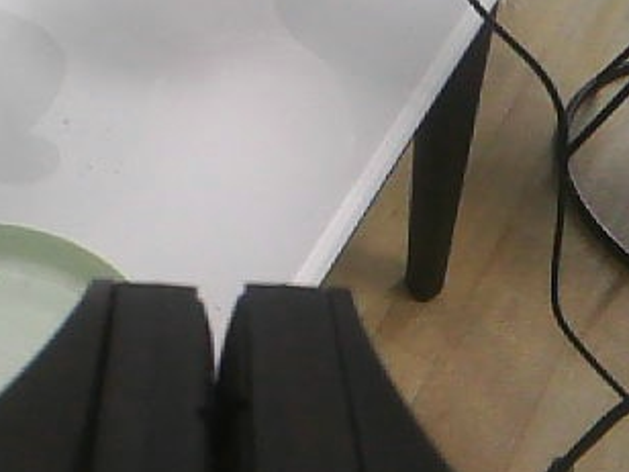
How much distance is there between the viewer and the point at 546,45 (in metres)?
1.708

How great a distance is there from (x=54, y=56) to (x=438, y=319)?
95.4 cm

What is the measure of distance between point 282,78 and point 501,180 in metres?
1.073

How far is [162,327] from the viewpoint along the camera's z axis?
0.104 m

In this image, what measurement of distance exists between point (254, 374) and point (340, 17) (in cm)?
45.1

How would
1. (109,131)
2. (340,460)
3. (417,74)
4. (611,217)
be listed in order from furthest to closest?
(611,217)
(417,74)
(109,131)
(340,460)

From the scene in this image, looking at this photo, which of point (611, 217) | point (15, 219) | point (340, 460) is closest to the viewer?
point (340, 460)

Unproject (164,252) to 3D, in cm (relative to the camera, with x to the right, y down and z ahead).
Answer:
(-6.5, 0.7, 43.4)

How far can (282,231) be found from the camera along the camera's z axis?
0.445 m

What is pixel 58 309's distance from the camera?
405 millimetres

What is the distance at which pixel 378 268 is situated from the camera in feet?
4.656

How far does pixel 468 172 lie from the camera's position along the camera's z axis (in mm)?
1536

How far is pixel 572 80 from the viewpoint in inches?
65.39

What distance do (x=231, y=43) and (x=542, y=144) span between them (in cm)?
114.0

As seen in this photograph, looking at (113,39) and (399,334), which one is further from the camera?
(399,334)

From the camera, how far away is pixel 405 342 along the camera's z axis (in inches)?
53.41

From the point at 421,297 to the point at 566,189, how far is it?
11.80 inches

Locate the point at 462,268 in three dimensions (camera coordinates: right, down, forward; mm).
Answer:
(204, 43, 1433)

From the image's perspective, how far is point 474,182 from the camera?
1.524 metres

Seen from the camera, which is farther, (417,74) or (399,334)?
(399,334)

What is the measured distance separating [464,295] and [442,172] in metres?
0.322

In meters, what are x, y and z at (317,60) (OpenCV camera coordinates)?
(0.002, -0.090, 0.508)

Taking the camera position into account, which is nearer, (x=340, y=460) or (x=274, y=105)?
(x=340, y=460)
